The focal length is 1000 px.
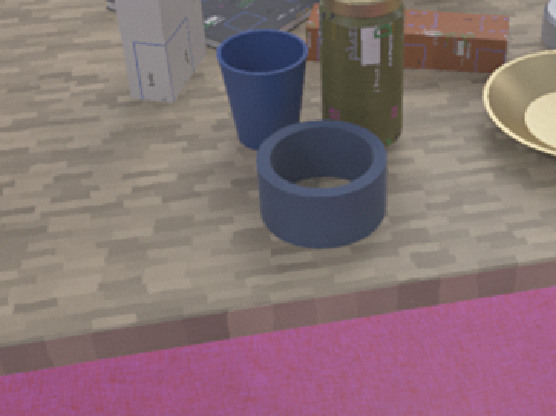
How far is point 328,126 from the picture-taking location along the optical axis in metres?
0.761

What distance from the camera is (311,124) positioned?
0.763 meters

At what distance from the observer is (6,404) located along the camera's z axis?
1726mm

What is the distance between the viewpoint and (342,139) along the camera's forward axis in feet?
2.502

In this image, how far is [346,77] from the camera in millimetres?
764

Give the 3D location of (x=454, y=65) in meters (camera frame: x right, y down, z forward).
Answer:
(0.161, -0.131, 0.900)

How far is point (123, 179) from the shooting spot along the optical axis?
80.2 cm

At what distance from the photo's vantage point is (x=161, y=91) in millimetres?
879

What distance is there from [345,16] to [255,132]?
5.08 inches

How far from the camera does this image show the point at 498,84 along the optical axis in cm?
84.5

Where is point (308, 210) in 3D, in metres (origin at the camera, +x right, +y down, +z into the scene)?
(0.022, 0.001, 0.703)

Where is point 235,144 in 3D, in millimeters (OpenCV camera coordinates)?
(-35, -53, 832)

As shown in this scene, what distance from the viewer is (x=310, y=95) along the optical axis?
88.4 centimetres
